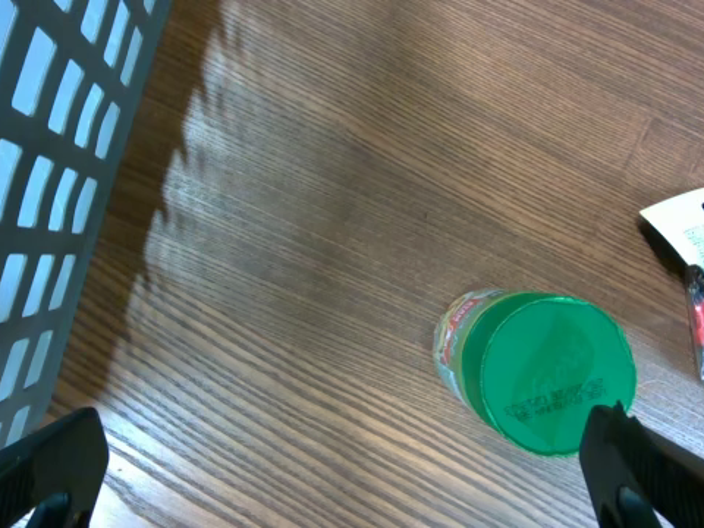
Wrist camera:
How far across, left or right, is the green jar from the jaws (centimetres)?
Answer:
Right by 7.6 centimetres.
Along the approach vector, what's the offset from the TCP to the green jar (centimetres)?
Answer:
~8.6 centimetres.
